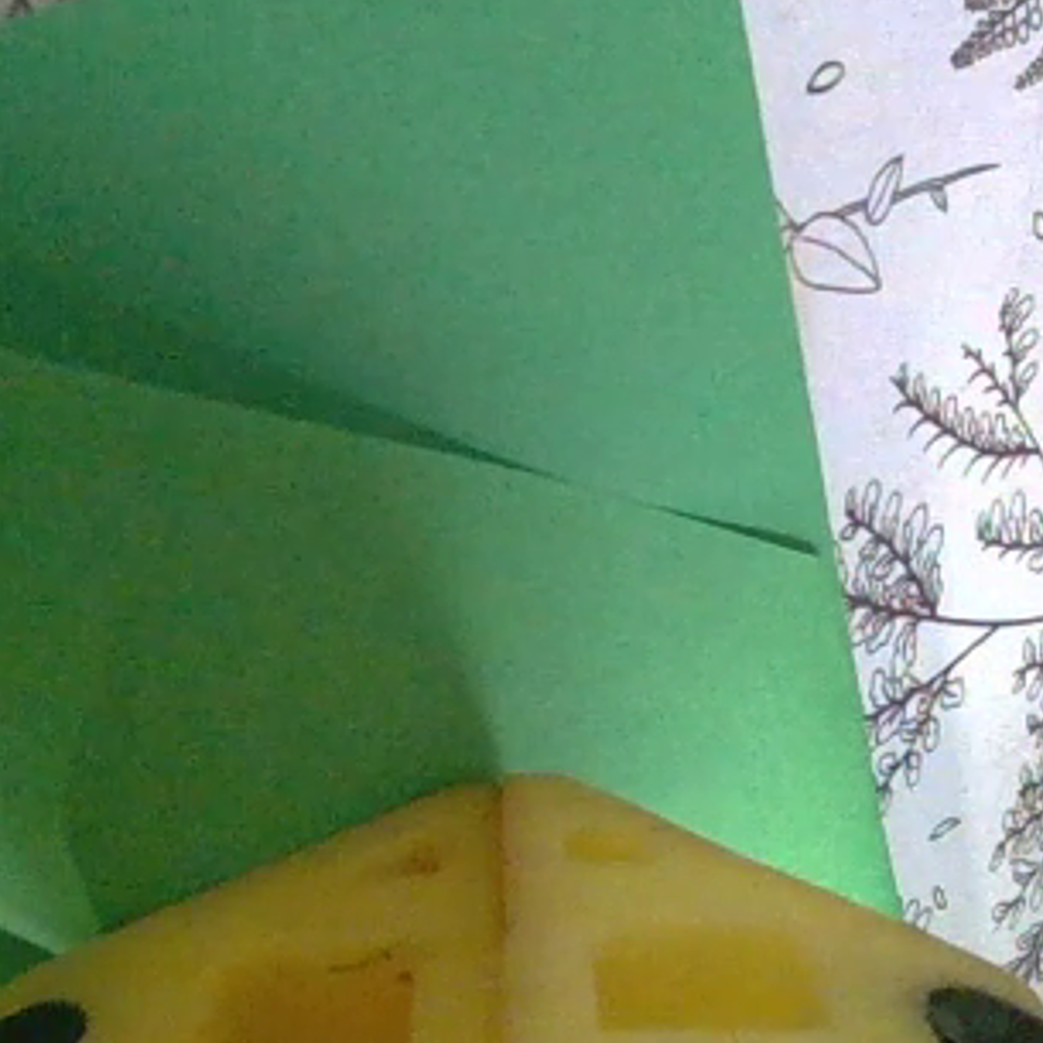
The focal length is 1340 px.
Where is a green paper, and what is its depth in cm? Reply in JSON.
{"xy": [59, 641], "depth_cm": 7.2}
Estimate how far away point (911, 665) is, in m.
0.125
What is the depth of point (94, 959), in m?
0.068
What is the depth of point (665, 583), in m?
0.100
